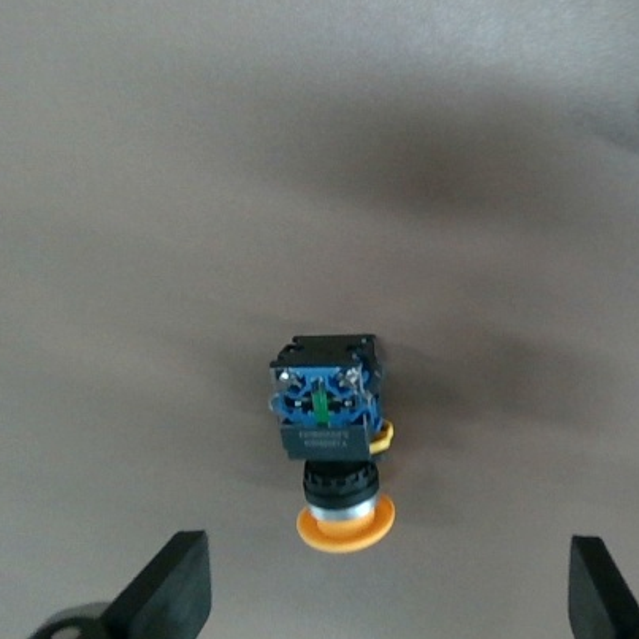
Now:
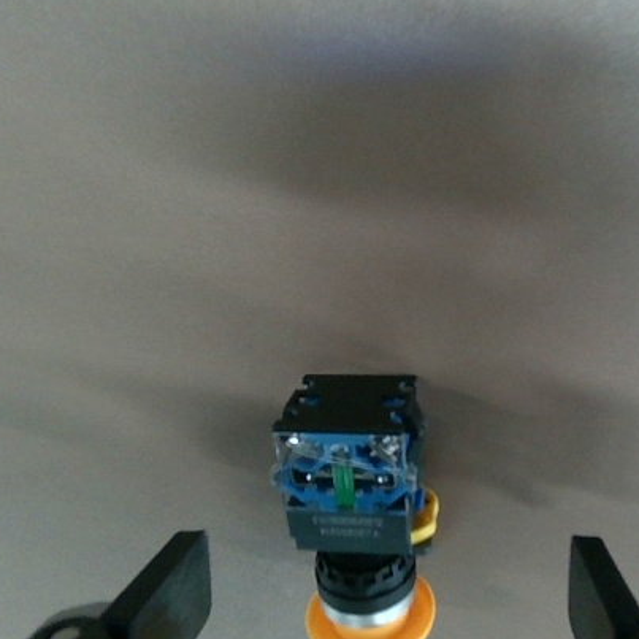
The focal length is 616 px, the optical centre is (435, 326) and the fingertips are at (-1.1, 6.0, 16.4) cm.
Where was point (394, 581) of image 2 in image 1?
[360, 484]
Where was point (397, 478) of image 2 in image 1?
[357, 400]
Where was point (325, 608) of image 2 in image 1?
[310, 507]
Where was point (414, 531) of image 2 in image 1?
[372, 443]
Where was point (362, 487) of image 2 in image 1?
[333, 409]
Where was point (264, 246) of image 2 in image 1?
[262, 231]
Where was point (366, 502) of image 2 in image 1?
[337, 420]
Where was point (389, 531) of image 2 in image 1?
[353, 442]
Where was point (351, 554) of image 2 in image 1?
[327, 462]
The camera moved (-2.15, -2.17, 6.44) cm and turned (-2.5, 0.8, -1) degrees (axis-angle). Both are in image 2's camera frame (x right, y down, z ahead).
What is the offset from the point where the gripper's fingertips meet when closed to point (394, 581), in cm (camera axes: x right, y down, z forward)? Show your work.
Match in image 1: (360, 484)
Lens distortion: small
Without the rotation = (360, 484) rotated by (2.5, -0.8, 1) degrees = (350, 455)
Parallax in y = 455 − 581 = -126 px
Pixels from centre = 455 − 326 = 129 px
Depth = (focal length × move down − pixels from centre × move ahead) / parallax = (616 × (-2.17) − 129 × 6.44) / (-126) = (-1336.72 − 830.76) / (-126) = -2167.48 / (-126) = 17.2 cm
Right of the camera = (x − centre x) × depth / focal length = (394 − 435) × 17.2 / 616 = -1.1 cm
Down from the camera = (y − centre y) × depth / focal length = (581 − 326) × 17.2 / 616 = 7.1 cm
Offset = (right, down, depth) − fingertips = (-1.1, 7.1, 17.2) − (-1.1, 6.0, 16.4) = (0.0, 1.1, 0.8) cm
Is that point where the fingertips would close? maybe
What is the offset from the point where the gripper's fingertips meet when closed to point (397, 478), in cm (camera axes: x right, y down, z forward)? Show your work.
Match in image 1: (357, 400)
Lens distortion: small
Without the rotation = (357, 400) rotated by (2.5, -0.8, 1) degrees = (348, 372)
Parallax in y = 372 − 478 = -106 px
Pixels from centre = 372 − 326 = 46 px
Depth = (focal length × move down − pixels from centre × move ahead) / parallax = (616 × (-2.17) − 46 × 6.44) / (-106) = (-1336.72 − 296.24) / (-106) = -1632.96 / (-106) = 15.4 cm
Right of the camera = (x − centre x) × depth / focal length = (397 − 435) × 15.4 / 616 = -1.0 cm
Down from the camera = (y − centre y) × depth / focal length = (478 − 326) × 15.4 / 616 = 3.8 cm
Offset = (right, down, depth) − fingertips = (-1.0, 3.8, 15.4) − (-1.1, 6.0, 16.4) = (0.1, -2.2, -1.0) cm
Is that point where the fingertips would close? no
